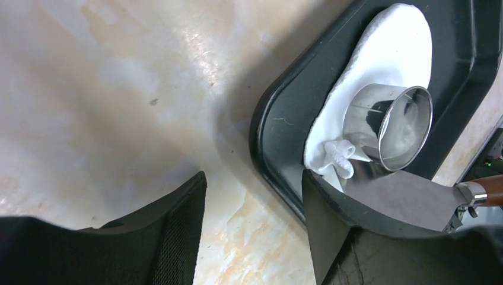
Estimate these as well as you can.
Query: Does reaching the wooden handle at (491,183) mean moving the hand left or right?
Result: I'm going with right.
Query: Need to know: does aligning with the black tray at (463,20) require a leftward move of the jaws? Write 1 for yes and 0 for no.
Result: 0
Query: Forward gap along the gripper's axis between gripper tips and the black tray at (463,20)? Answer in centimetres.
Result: Roughly 21.6 centimetres ahead of the tips.
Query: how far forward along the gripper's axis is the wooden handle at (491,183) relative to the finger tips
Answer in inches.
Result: 0.9 inches from the fingertips.
